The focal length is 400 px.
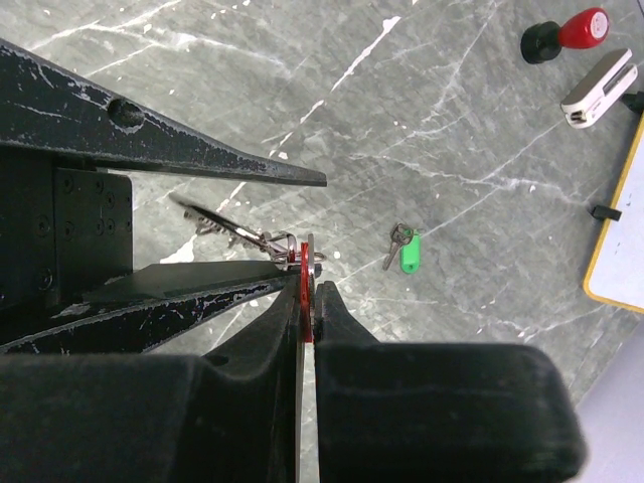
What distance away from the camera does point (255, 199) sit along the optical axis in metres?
0.360

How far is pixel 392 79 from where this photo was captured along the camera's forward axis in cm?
38.8

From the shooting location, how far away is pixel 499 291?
19.50 inches

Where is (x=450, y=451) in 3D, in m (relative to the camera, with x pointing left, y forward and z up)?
(-0.011, 0.037, -0.020)

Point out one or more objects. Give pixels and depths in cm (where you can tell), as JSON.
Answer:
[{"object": "green key", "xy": [406, 252], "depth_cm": 42.8}, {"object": "red key", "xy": [304, 264]}, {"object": "keyring", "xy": [236, 229]}]

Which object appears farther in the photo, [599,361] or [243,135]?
[599,361]

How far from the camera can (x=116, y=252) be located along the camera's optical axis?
0.500 feet

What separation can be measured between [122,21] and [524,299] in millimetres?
527

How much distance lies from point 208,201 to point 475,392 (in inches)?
13.11

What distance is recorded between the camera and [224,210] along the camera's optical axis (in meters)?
0.353

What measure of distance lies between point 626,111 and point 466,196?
0.896ft

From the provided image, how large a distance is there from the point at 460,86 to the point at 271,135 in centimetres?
21.2

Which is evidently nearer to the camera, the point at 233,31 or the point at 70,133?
the point at 70,133

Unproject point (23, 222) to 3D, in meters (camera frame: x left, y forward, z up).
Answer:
(0.081, 0.104, 0.004)

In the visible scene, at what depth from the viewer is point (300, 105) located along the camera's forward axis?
0.359m

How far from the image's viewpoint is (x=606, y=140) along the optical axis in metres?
0.514

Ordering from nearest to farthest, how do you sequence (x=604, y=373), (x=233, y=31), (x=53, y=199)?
(x=53, y=199), (x=233, y=31), (x=604, y=373)

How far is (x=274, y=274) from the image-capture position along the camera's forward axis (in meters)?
0.155
